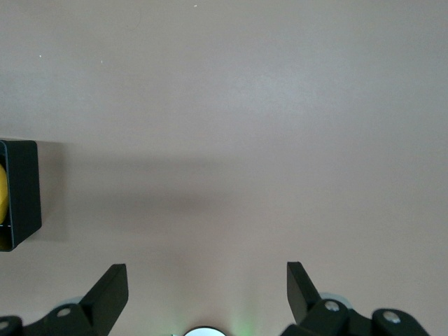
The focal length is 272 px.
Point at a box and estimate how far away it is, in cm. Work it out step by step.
Pixel: (25, 188)
Edges: (21, 140), (21, 243)
Size in pixels = 243 - 140 = 103 px
Real size ≈ 22.8 cm
Distance = focal length * real size / size in pixels = 272 * 22.8 / 103 = 60.2 cm
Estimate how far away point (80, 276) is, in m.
0.707
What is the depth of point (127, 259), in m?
0.695
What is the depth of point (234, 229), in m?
0.671
